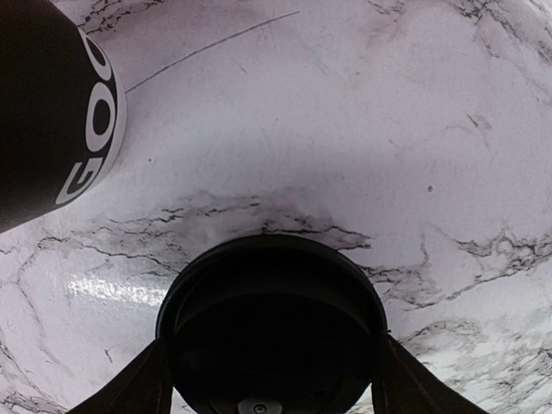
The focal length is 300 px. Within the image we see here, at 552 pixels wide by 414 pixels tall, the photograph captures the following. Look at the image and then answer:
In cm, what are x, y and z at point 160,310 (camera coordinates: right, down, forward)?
(-3.6, 3.5, 9.1)

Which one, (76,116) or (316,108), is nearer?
(76,116)

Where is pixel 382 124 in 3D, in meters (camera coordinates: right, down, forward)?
(0.040, -0.028, 0.096)

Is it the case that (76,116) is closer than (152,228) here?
Yes

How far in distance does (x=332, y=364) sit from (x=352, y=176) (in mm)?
62

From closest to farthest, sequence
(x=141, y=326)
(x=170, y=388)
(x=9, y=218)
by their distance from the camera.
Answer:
(x=9, y=218) < (x=170, y=388) < (x=141, y=326)

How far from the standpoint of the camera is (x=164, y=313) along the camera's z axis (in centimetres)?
9.0

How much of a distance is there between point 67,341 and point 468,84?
20.9 cm

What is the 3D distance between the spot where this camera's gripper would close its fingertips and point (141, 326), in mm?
54

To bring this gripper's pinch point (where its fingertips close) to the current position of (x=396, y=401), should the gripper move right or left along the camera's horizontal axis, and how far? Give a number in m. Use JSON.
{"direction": "right", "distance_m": 0.038}

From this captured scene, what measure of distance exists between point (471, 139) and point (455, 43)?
1.57 inches

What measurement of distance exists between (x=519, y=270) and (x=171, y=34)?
0.595ft

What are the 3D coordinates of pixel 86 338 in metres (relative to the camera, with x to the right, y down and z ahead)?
(-0.083, 0.061, 0.108)

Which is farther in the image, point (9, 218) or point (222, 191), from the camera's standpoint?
point (222, 191)

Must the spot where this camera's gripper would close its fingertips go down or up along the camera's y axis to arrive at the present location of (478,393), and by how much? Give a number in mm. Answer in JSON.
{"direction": "down", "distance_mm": 56}

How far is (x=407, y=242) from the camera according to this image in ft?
0.336

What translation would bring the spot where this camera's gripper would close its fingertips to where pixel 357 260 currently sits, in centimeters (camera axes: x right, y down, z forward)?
(3.1, -3.2, 0.9)

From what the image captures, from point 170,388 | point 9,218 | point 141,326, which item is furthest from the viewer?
point 141,326

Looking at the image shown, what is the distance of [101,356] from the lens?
109 millimetres

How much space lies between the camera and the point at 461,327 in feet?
0.356

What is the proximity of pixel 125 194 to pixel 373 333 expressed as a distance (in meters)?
0.099

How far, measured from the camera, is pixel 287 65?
9.3 cm

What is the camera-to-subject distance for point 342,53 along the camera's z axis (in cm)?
9.3

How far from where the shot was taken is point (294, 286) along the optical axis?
3.10 inches

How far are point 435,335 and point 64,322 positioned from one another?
16.8 centimetres

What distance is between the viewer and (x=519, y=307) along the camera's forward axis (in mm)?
108

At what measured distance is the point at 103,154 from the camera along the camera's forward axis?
8.2 cm
